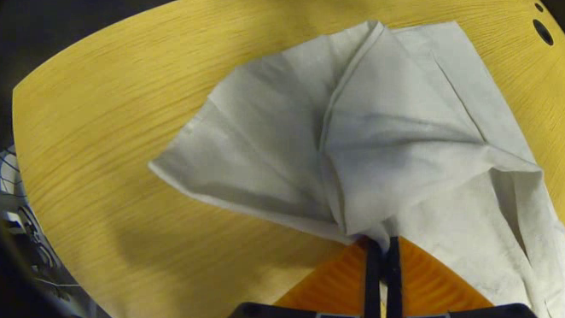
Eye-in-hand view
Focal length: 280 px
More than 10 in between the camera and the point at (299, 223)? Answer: No
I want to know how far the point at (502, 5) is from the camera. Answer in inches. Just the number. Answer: 9.5
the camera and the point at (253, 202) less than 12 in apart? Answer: Yes
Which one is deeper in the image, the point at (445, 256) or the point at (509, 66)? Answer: point at (509, 66)
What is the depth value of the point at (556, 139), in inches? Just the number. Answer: 7.8
